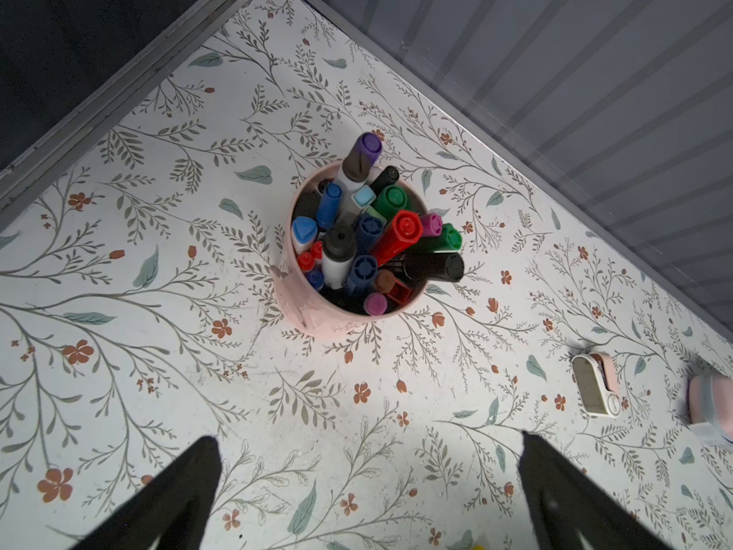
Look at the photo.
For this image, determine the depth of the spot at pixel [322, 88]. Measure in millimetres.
I'd say 341 millimetres.
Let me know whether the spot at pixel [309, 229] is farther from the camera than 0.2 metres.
No
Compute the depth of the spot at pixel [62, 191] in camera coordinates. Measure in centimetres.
The camera is 23.5 centimetres from the spot at pixel [62, 191].
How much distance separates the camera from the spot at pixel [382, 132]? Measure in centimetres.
The spot at pixel [382, 132] sits about 35.6 centimetres away.
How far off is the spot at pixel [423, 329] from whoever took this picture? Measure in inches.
Somewhere near 12.3 inches.
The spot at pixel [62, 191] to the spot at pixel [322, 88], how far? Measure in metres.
About 0.248 metres.
